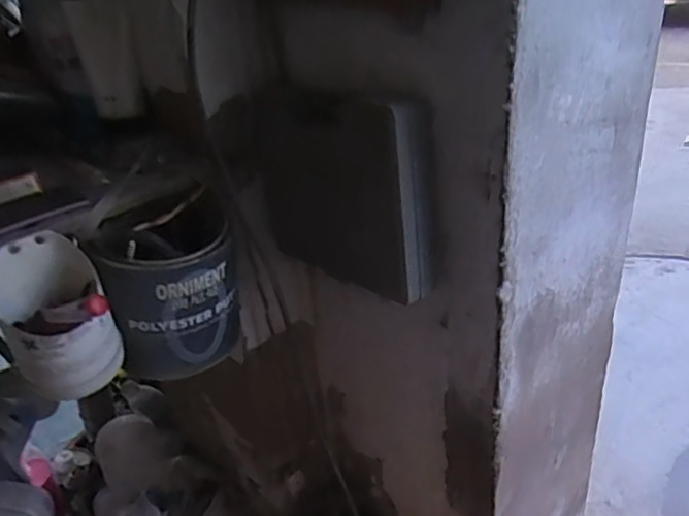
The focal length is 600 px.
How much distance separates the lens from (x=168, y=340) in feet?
2.075

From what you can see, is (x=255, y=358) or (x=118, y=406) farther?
(x=118, y=406)

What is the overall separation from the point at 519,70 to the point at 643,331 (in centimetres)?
151.7

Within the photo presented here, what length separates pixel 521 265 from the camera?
22.77 inches

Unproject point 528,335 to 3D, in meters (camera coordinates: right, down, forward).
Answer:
(0.194, 0.082, 0.637)

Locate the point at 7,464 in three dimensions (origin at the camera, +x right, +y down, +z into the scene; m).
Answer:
(-0.358, 0.220, 0.642)

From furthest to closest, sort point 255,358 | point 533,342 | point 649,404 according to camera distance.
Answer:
1. point 649,404
2. point 255,358
3. point 533,342

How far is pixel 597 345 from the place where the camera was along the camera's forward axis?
775 millimetres

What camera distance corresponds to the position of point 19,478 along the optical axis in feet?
2.123

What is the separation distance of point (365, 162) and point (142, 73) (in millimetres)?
318

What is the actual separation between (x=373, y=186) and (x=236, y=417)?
1.635 feet

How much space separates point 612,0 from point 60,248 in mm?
558

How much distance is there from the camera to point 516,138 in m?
0.509

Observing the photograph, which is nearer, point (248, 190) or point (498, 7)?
point (498, 7)

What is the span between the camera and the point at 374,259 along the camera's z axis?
0.605m

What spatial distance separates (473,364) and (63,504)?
2.959ft

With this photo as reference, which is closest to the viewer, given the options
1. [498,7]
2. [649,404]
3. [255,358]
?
[498,7]

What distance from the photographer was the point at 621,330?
176.5 cm

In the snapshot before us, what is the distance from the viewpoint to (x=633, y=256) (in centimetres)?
215.2

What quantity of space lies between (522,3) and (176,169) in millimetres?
394

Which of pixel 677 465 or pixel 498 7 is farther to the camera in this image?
pixel 677 465

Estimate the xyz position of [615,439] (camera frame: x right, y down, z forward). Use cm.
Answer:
(62.9, 42.0, 140.4)

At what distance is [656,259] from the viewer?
212.9 centimetres
